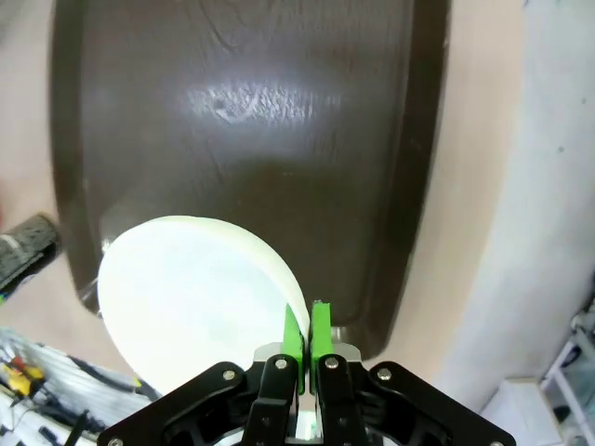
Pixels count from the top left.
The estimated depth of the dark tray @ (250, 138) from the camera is 21.8 cm.
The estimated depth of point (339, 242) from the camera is 23.8 cm.
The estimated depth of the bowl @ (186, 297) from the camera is 16.7 cm.
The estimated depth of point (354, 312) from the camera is 26.1 cm.
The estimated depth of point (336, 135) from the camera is 20.6 cm.
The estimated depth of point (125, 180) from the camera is 25.1 cm.
